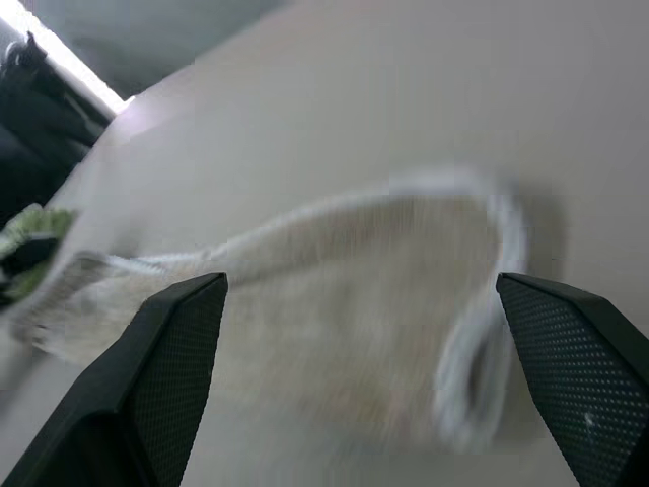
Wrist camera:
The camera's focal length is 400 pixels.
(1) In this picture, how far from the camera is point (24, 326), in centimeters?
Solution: Roughly 41.7 cm.
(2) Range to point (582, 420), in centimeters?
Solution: Roughly 7.0 cm.
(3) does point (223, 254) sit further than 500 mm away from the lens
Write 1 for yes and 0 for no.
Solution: 0
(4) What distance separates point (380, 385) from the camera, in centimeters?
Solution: Roughly 16.0 cm.
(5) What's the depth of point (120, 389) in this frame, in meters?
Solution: Roughly 0.058 m.
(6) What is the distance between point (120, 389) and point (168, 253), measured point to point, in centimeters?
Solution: Roughly 30.0 cm.
